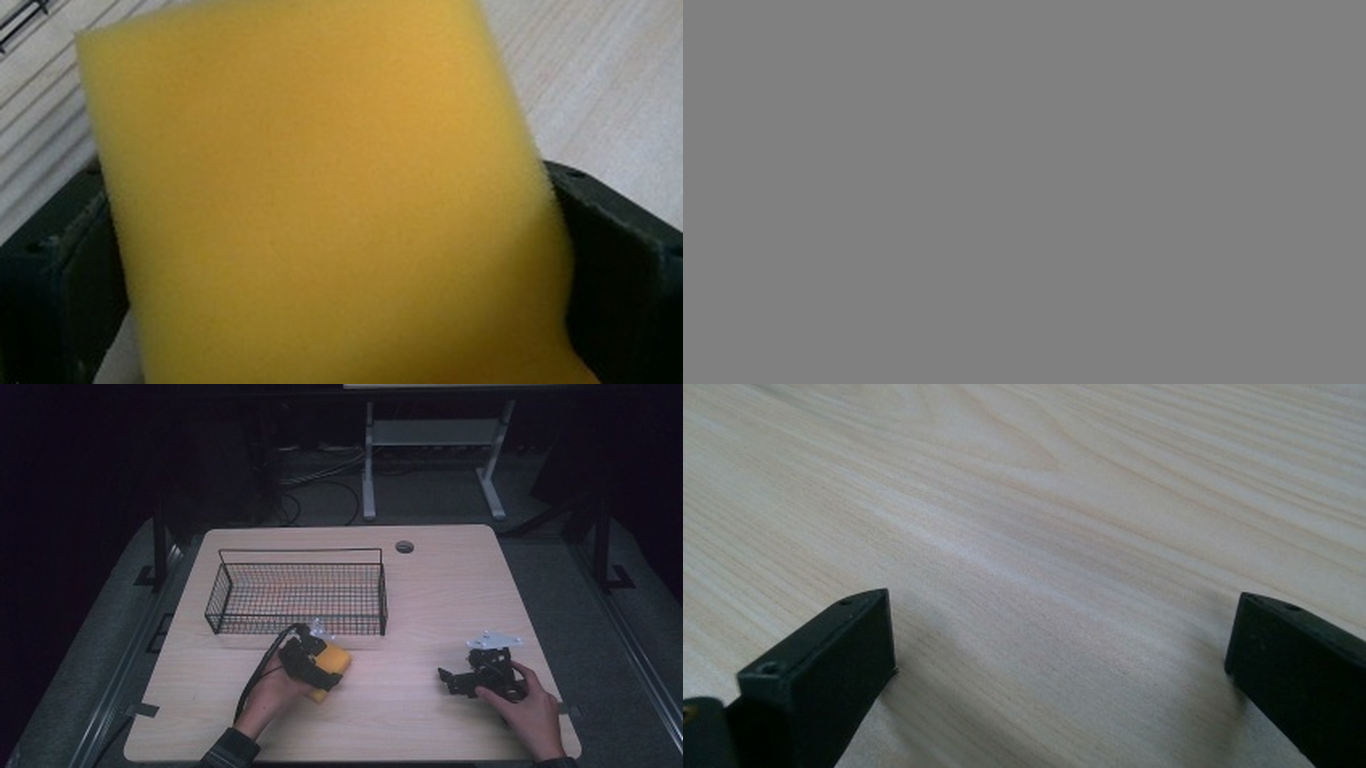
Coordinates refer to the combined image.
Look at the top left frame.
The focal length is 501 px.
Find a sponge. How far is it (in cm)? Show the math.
Position in the image: (325, 210)
Endpoints: (126, 278), (548, 183)
Size in pixels = √((548 − 126)² + (278 − 183)²) = 433 px
Physical size ≈ 6.9 cm
Depth = focal length × physical size ÷ size in pixels = 501 × 6.9 ÷ 433 = 8.0 cm
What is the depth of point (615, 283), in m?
0.070
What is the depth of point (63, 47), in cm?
11.9
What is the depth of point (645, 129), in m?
0.123
